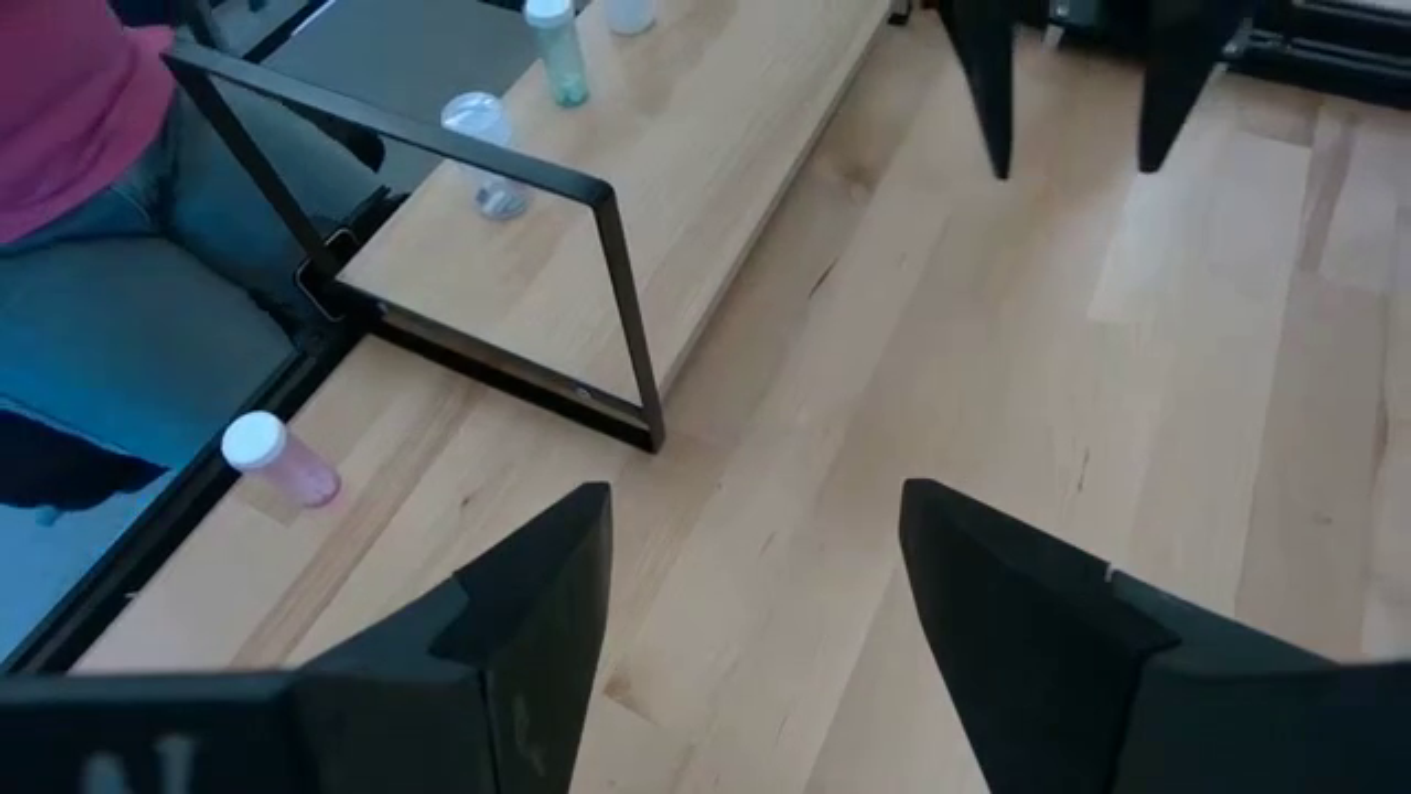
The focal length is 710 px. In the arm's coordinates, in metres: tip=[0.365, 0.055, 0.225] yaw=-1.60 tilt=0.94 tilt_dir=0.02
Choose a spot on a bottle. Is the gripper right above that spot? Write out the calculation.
Bottle: at (261, 451)
Going straight down, the gripper lands at: (770, 733)
Gap right in the image ≈ -0.228 m
Gap up in the image ≈ 0.108 m
Image right, in the arm's axes = (cos(yaw), sin(yaw)) = (cos(-1.60), sin(-1.60)) = (-0.029, -1.000)
Image up, in the arm's axes = (-sin(yaw), cos(yaw)) = (1.000, -0.029)
Move = gap right × image right + gap up × image up = -0.228 × (-0.029, -1.000) + 0.108 × (1.000, -0.029) = (0.115, 0.225) m
New position = tip + move = (0.365, 0.055) + (0.115, 0.225) = (0.480, 0.280) m
Length of the move = √(0.115² + 0.225²) = 0.253 m
Lined up (within 0.02 m)? 0.253 ≥ 0.02, so no
